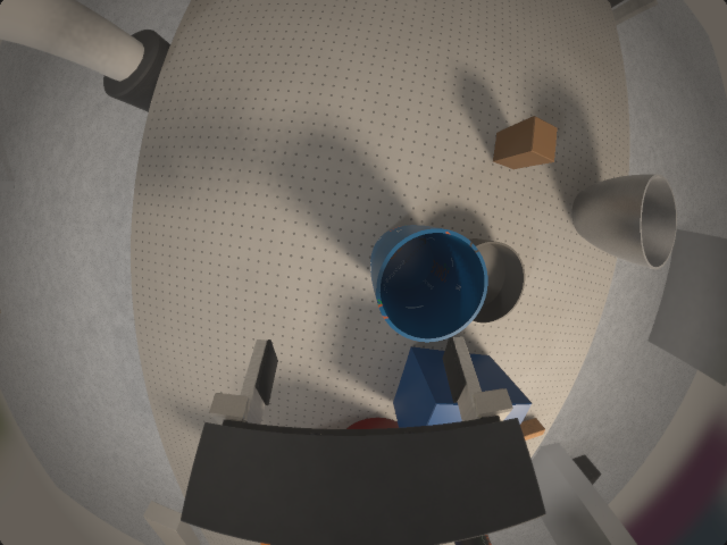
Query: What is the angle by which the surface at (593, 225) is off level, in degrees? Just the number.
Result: 81
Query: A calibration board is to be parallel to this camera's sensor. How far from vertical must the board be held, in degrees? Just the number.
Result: 77
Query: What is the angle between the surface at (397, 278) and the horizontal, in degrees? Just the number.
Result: 0
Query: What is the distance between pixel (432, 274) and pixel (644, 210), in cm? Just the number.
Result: 26.2
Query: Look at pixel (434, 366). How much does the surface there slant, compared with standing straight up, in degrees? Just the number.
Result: 0
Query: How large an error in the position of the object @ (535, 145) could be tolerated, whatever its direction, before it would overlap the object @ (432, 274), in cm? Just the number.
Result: 9.7
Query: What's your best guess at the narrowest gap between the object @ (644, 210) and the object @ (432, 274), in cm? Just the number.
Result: 15.7
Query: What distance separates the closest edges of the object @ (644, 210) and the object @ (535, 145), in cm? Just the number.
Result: 7.8
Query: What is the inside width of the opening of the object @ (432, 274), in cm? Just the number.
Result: 6.5
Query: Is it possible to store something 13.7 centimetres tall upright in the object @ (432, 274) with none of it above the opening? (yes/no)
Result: no
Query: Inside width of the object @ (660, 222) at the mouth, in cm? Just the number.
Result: 8.4
